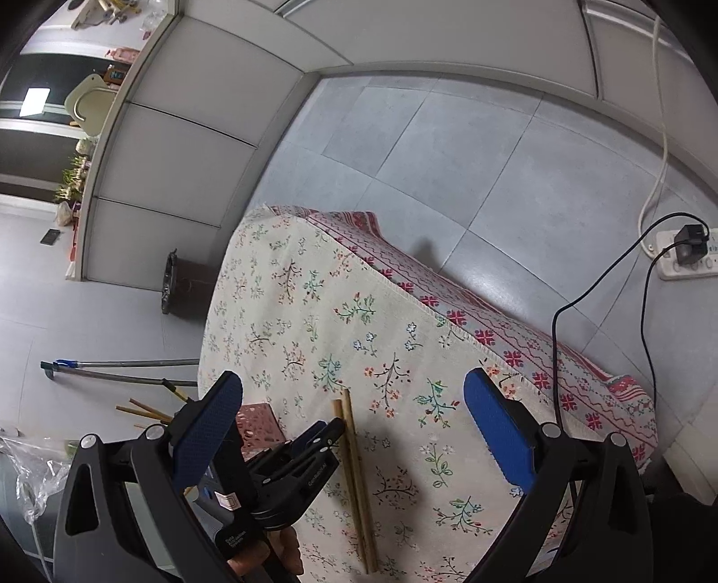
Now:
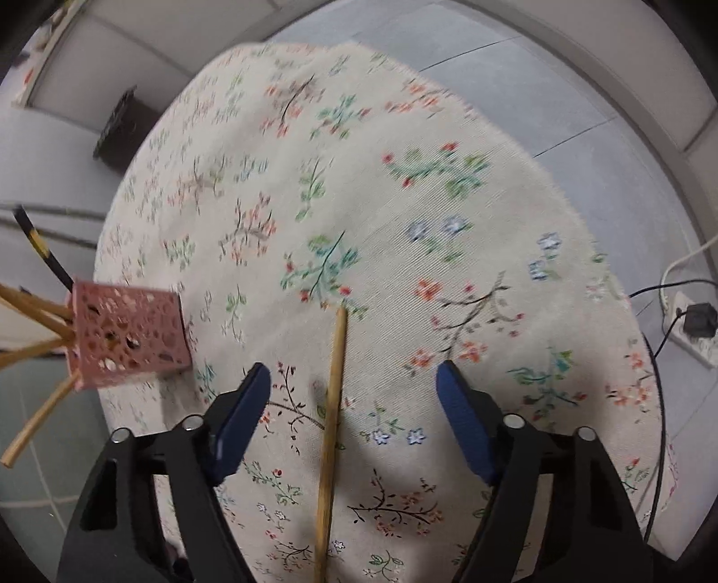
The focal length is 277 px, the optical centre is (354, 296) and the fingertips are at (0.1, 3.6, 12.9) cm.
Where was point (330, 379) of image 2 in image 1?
[345, 424]
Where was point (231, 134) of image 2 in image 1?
[265, 306]
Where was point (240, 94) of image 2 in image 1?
[259, 277]
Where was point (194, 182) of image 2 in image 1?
[256, 338]
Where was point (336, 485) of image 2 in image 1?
[364, 482]
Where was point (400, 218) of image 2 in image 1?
[349, 340]
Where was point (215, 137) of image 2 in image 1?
[257, 308]
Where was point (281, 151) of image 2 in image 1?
[294, 314]
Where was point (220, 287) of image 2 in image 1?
[289, 394]
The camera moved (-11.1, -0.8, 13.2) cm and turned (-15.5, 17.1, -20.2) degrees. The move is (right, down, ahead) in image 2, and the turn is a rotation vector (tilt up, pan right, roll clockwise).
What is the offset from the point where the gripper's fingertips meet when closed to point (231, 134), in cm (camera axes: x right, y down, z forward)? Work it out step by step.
Same point in image 1: (265, 306)
Lens distortion: too large to triangulate
Depth ≈ 18.8 cm
Right of the camera ≈ -10.4 cm
Down from the camera ≈ -13.7 cm
From the fingertips = (right, down, depth) - fingertips = (-10.4, -13.7, 18.8) - (0.1, 3.6, 12.9) = (-10.5, -17.3, 5.9) cm
Is that point where the fingertips would close? no
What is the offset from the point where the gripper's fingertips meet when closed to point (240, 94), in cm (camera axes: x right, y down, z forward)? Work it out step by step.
Same point in image 1: (259, 277)
Lens distortion: too large to triangulate
Depth ≈ 19.5 cm
Right of the camera ≈ -10.8 cm
Down from the camera ≈ -19.3 cm
From the fingertips = (right, down, depth) - fingertips = (-10.8, -19.3, 19.5) - (0.1, 3.6, 12.9) = (-10.9, -22.9, 6.6) cm
Is that point where the fingertips would close? no
